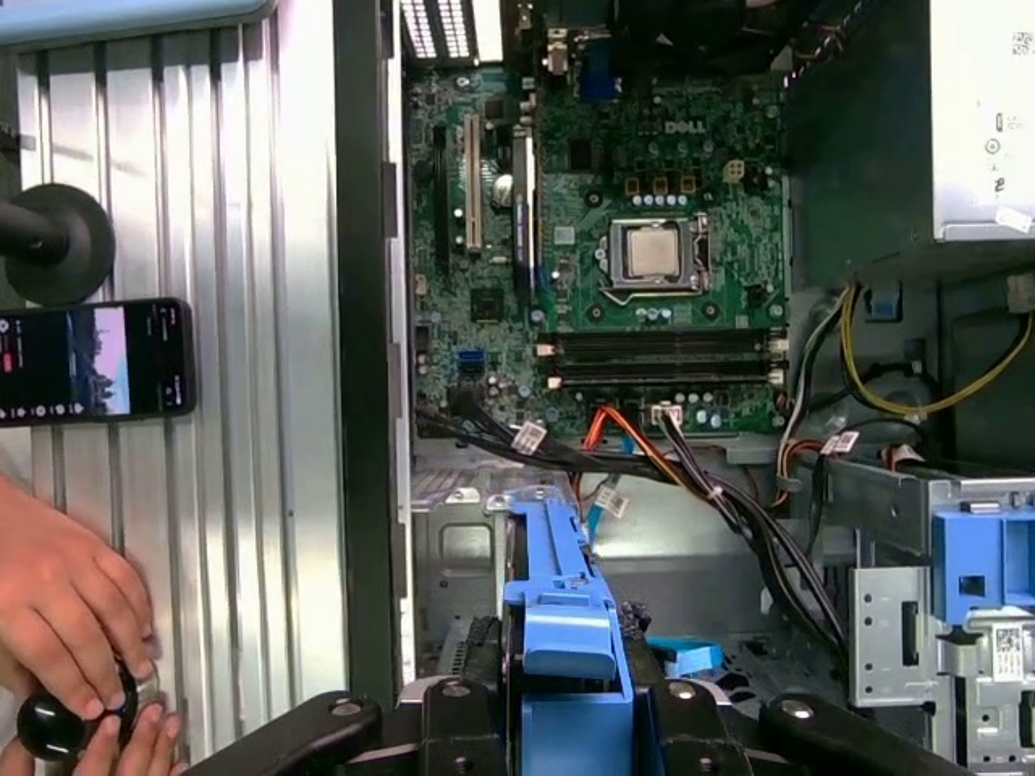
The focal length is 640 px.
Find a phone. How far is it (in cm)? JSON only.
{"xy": [97, 361], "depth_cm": 42.5}
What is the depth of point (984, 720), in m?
0.277
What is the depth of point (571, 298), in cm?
41.8
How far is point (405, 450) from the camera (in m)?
0.271
